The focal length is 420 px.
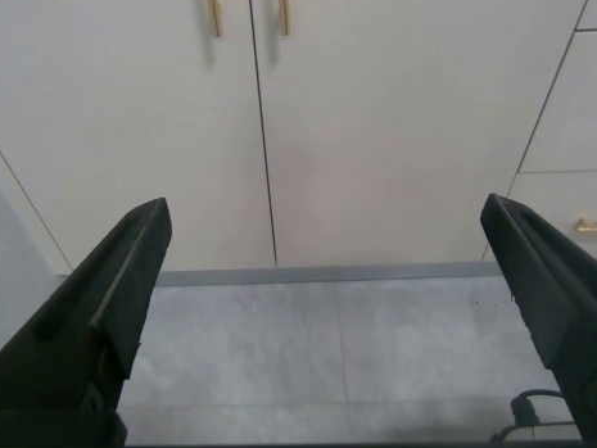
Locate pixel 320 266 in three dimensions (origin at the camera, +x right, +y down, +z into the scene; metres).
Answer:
(0.045, 0.086, 0.850)

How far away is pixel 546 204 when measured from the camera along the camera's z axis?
0.755m

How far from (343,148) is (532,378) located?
583mm

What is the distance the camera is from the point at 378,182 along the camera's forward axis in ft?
2.286

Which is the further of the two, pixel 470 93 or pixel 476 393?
pixel 476 393

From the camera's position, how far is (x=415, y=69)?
558 millimetres

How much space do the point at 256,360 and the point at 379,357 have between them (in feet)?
0.815

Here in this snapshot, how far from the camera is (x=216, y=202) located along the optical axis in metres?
0.704

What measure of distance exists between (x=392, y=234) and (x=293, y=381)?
0.344m

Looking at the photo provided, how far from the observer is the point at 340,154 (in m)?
0.652

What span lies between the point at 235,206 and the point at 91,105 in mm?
266

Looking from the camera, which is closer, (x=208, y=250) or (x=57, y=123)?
(x=57, y=123)

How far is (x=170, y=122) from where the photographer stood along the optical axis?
1.938 feet

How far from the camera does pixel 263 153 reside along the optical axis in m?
0.642

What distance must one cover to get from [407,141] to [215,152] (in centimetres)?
29.7

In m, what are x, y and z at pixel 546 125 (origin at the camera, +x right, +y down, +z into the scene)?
(0.381, -0.152, 0.631)

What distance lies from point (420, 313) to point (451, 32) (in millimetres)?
573

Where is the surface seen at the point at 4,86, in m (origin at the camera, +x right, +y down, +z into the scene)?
(-0.384, -0.180, 0.533)

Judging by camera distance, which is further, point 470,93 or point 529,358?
point 529,358

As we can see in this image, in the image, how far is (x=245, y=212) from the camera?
72.7 centimetres

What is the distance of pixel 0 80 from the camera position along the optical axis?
0.526m
